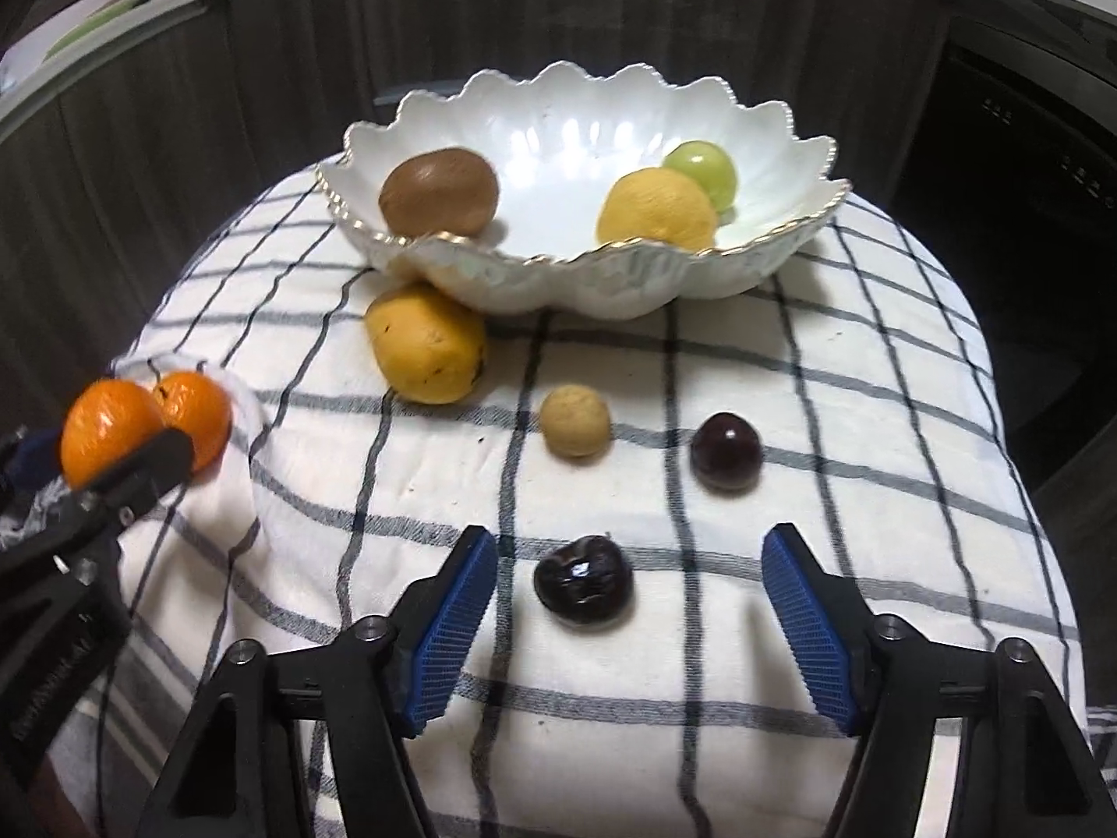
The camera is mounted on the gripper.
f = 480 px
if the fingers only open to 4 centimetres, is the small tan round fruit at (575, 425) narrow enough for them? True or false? true
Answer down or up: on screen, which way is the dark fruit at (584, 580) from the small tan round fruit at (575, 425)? down
